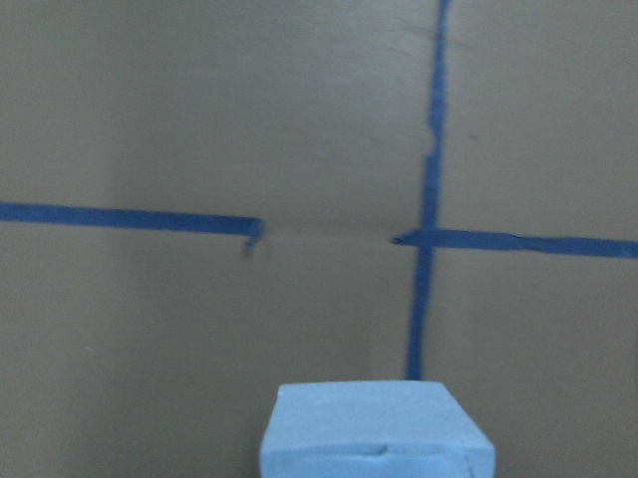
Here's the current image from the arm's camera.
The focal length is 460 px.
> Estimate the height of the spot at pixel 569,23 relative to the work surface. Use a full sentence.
The spot at pixel 569,23 is 0 millimeters above the work surface.
